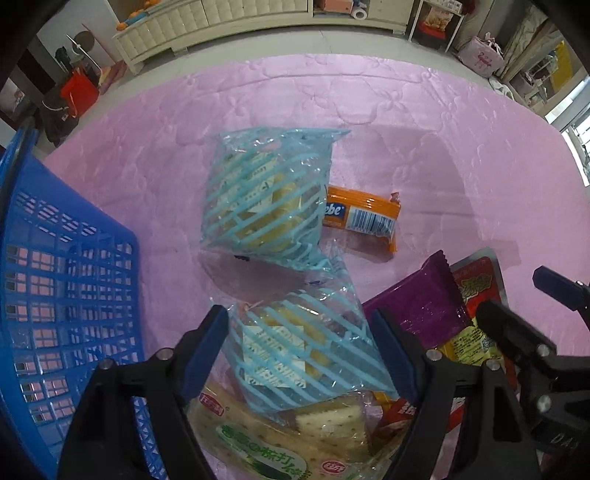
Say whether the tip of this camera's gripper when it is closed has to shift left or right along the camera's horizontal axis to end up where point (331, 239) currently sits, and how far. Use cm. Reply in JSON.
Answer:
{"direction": "right", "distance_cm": 2.4}

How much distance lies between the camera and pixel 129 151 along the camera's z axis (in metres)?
0.182

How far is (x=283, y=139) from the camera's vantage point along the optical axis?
0.411ft

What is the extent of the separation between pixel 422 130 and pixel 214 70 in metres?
0.245

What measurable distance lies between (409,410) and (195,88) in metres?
0.367

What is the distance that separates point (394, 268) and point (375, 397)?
0.097 meters

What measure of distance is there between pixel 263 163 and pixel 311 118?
9.6 cm

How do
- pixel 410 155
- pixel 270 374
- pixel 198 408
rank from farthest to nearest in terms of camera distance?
pixel 410 155
pixel 198 408
pixel 270 374

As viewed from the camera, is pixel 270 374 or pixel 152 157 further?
pixel 152 157

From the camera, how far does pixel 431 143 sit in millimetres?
172

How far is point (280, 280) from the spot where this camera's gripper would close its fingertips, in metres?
0.029

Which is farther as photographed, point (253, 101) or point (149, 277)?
point (253, 101)

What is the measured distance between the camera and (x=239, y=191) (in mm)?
117

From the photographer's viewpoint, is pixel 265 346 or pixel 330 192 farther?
pixel 330 192

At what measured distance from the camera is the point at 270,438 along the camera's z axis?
0.368ft

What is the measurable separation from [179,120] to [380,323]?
0.247 metres

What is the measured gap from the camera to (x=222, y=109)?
185 mm

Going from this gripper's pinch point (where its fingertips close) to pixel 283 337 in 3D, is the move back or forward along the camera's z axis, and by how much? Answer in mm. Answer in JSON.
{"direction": "back", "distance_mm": 34}

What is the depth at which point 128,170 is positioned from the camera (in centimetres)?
17.7

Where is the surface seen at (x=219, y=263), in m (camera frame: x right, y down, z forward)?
(-0.057, 0.012, 0.157)

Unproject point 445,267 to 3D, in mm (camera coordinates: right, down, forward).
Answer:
(96, 14, 125)

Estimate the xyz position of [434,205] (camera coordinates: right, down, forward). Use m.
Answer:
(0.113, -0.035, 0.161)

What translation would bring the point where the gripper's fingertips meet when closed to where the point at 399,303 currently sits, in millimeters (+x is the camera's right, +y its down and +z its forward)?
(66, 2, 3)

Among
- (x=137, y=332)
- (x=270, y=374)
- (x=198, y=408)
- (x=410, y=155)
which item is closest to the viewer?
(x=270, y=374)

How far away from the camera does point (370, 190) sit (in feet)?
0.539

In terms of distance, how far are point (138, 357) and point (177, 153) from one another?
7.16 inches

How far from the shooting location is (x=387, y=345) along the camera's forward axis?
3.04 inches
